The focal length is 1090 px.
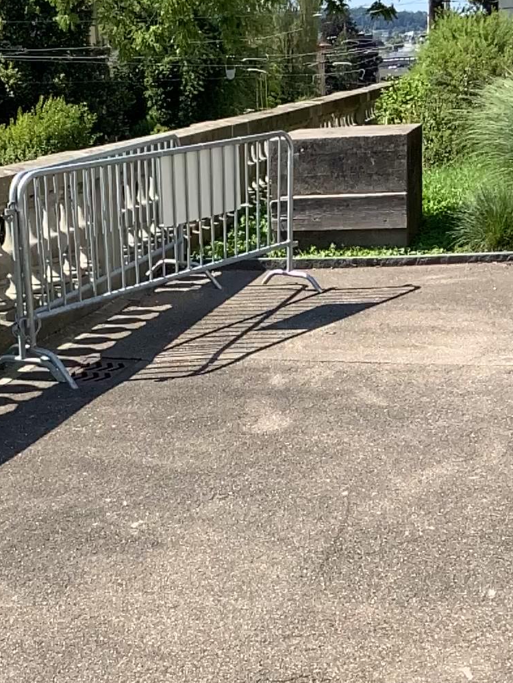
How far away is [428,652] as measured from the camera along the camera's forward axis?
9.46 ft

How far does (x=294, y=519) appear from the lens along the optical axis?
385 centimetres

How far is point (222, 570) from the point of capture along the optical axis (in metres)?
3.49

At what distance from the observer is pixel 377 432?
471 cm

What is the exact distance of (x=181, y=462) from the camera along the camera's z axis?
4511mm
